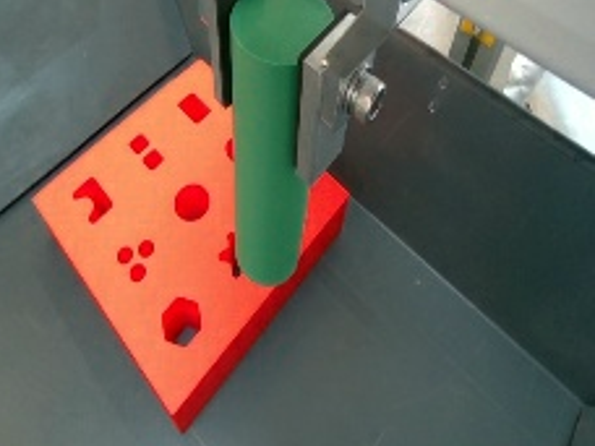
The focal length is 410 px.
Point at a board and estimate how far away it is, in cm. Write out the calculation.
Pixel: (176, 262)
Edge pixels: (98, 145), (269, 316)
Size in the image = sqrt((269 - 98)^2 + (316 - 145)^2) = 242 px
Physical size ≈ 23.0 cm
Distance from the camera = focal length * physical size / size in the image = 410 * 23.0 / 242 = 39.0 cm
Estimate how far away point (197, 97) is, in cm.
47.3
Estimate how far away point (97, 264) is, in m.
0.373
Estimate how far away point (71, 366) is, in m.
0.382
